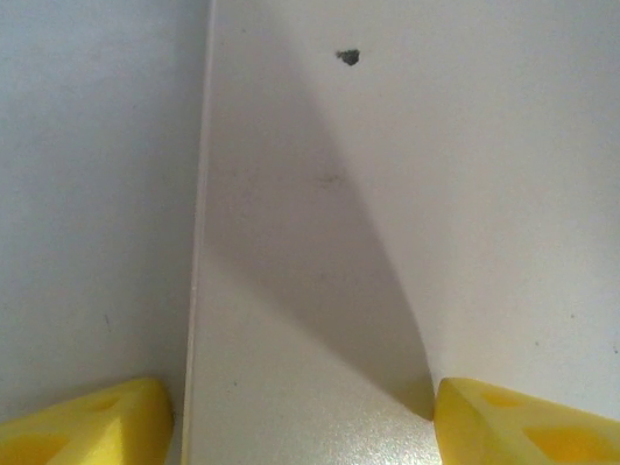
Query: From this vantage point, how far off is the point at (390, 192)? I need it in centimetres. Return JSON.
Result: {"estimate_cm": 9.5}
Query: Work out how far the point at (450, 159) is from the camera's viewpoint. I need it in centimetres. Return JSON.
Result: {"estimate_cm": 9.9}
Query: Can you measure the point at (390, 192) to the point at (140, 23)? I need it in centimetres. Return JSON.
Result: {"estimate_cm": 5.6}
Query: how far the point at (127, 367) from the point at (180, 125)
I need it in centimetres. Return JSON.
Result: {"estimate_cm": 4.5}
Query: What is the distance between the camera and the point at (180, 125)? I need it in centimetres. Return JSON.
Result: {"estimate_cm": 8.0}
